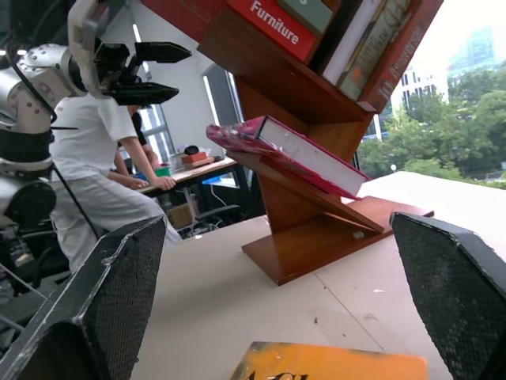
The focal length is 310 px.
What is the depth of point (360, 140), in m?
0.430
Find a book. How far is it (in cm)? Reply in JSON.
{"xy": [264, 136], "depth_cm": 32.3}
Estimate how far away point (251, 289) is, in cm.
43.7
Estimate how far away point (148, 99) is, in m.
0.425
